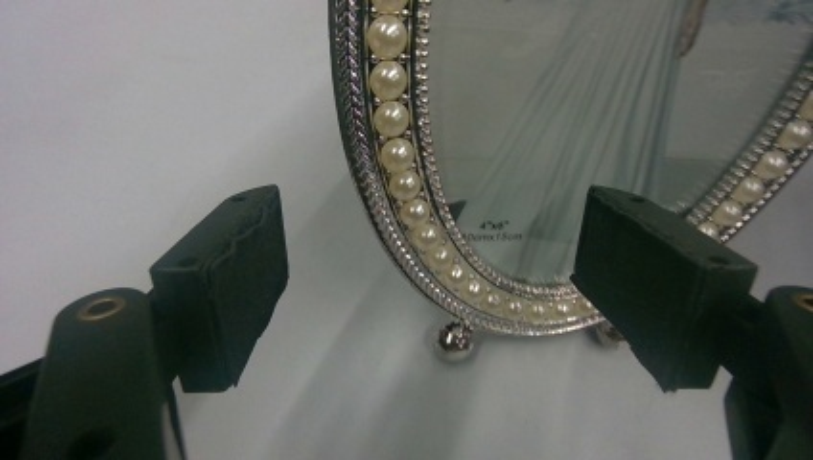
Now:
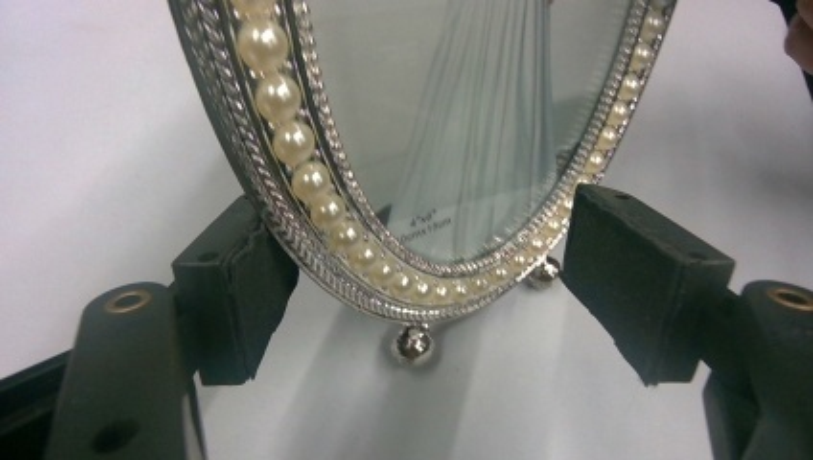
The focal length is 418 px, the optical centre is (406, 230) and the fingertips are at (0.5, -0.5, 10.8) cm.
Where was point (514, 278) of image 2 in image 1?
[577, 321]
